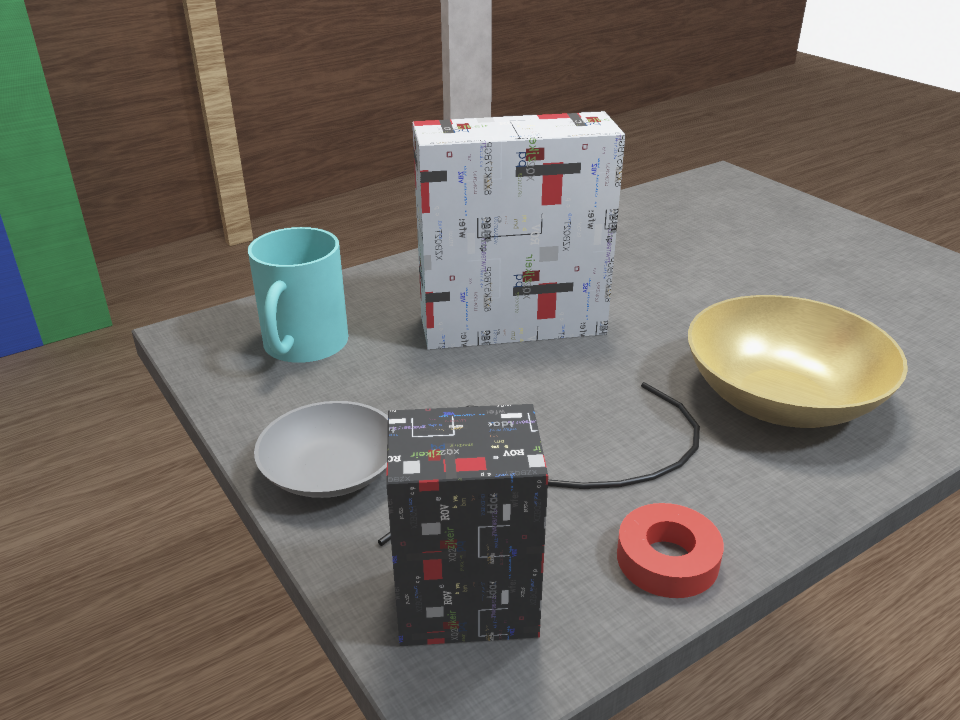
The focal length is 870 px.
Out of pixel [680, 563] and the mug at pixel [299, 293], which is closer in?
Pixel [680, 563]
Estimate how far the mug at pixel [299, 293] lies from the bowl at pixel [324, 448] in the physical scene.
0.147 metres
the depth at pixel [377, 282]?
0.903 metres
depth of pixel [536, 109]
4.007 metres
